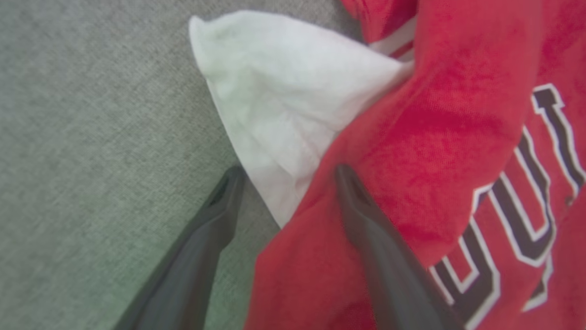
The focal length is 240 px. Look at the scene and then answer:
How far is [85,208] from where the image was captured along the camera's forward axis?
0.283 feet

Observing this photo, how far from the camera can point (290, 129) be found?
94 millimetres

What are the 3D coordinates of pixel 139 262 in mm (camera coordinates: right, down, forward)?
(-58, 37, 92)

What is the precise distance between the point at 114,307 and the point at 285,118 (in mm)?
99

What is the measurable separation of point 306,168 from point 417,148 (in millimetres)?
42

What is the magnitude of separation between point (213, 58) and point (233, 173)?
42 millimetres

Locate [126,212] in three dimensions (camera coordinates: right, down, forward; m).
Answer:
(-0.061, 0.017, 0.088)

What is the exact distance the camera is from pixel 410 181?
3.49 inches

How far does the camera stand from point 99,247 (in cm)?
8.9

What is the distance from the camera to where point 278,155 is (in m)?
0.09

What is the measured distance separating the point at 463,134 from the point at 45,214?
0.15 meters

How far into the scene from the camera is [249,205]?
9.6 cm

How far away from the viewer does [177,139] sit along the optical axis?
88 millimetres

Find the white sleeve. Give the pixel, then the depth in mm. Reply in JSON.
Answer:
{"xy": [281, 99], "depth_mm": 90}

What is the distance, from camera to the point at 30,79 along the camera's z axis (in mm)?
78
